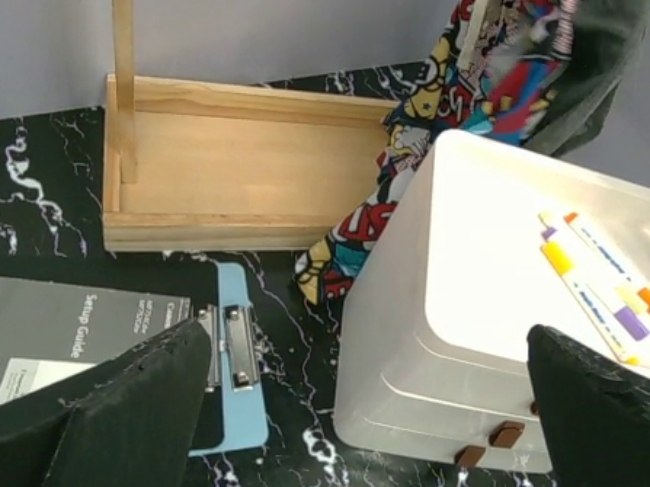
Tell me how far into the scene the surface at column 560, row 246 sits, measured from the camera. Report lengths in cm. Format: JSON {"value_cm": 48.5}
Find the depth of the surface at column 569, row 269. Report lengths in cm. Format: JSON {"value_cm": 47.1}
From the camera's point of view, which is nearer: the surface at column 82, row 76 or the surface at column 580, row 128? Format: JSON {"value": "surface at column 580, row 128"}
